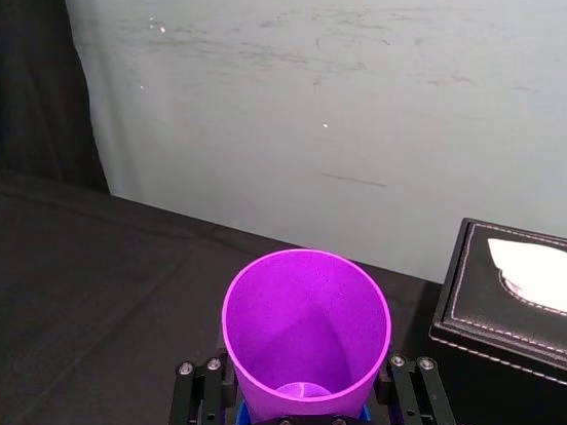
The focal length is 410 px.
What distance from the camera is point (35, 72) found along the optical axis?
2.422 ft

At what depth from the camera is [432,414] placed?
13.8cm

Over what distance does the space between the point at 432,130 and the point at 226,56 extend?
357mm

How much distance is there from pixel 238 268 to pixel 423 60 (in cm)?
37.0

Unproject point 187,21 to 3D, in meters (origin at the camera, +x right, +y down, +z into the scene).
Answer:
(-0.164, -0.327, 0.680)

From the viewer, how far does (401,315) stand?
0.368 metres

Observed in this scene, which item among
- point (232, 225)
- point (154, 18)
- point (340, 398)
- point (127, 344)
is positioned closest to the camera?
point (340, 398)

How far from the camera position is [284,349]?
0.624 ft

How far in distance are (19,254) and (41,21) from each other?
457 mm

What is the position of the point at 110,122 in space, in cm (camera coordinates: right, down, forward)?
(-39.1, -20.3, 90.0)

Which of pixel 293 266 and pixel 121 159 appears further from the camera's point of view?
pixel 121 159

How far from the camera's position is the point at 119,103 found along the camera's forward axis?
858mm

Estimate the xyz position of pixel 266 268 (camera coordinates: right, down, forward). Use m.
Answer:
(-0.007, 0.023, 0.170)

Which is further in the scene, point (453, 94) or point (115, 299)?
point (453, 94)

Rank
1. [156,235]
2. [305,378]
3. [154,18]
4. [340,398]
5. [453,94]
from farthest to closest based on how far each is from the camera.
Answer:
[154,18]
[453,94]
[156,235]
[305,378]
[340,398]

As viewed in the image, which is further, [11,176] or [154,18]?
[154,18]

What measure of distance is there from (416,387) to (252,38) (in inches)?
23.88

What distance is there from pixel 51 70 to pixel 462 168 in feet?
2.403

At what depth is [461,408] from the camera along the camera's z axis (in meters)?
0.258

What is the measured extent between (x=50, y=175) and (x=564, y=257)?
880 mm

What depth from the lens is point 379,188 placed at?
666mm

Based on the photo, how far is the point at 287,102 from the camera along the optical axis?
66.7 centimetres

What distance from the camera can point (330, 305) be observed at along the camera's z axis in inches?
7.01
